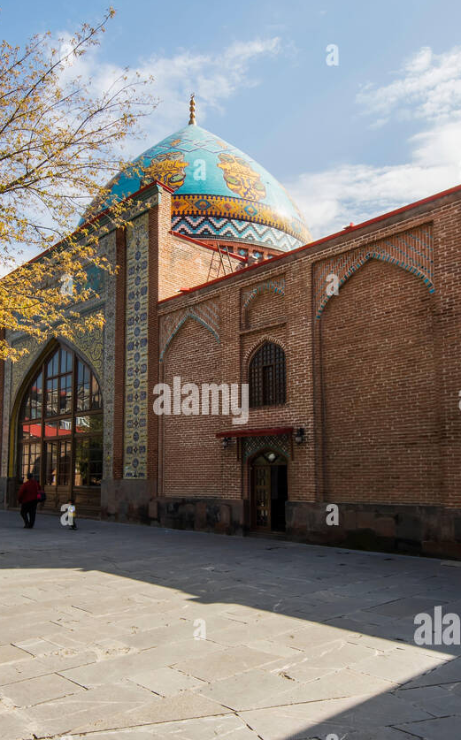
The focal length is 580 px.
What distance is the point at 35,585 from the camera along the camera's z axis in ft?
22.8

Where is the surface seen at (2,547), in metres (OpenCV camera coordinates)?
(-4.46, 3.47, 10.72)

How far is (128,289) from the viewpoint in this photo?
18221 millimetres

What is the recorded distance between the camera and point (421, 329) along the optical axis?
1101 cm

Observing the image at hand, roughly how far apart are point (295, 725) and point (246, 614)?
104 inches

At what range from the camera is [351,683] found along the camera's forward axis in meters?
3.72

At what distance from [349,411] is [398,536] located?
2690mm

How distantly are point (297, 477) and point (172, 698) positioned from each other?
364 inches

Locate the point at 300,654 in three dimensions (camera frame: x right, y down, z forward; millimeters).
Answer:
(551, 2231, 4315)

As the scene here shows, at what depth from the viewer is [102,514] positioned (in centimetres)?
1738

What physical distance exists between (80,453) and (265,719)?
17.3 m

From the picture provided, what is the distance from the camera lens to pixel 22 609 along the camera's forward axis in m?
5.67

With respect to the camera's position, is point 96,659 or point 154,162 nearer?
point 96,659

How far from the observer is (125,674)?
3790 mm

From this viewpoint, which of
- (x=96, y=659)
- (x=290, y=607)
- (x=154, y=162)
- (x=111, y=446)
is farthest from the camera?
(x=154, y=162)

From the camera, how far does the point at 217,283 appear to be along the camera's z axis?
15.2 meters

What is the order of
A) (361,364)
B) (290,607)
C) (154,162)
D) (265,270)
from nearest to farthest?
(290,607)
(361,364)
(265,270)
(154,162)

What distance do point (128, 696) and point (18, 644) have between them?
5.18 feet

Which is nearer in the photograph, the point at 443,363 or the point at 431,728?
the point at 431,728

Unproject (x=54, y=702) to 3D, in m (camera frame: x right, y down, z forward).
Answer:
(-1.08, 2.04, 3.27)

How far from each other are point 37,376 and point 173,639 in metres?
19.8

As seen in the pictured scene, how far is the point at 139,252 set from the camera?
1803 cm

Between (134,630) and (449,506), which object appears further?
(449,506)
